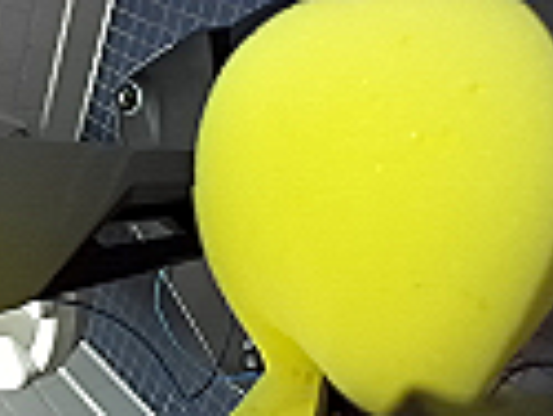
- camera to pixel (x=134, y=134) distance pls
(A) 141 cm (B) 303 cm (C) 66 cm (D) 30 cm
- C
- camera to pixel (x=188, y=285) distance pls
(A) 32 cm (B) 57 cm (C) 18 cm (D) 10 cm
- B
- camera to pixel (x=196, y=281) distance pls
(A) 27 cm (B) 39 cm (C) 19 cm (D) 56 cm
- D
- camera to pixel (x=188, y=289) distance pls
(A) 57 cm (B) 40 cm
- A
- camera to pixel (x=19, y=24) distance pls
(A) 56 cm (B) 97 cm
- B
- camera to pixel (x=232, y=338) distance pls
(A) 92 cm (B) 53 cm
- B
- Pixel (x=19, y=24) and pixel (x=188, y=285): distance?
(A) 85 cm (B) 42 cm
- A
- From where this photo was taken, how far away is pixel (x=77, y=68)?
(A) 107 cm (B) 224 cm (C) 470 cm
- A
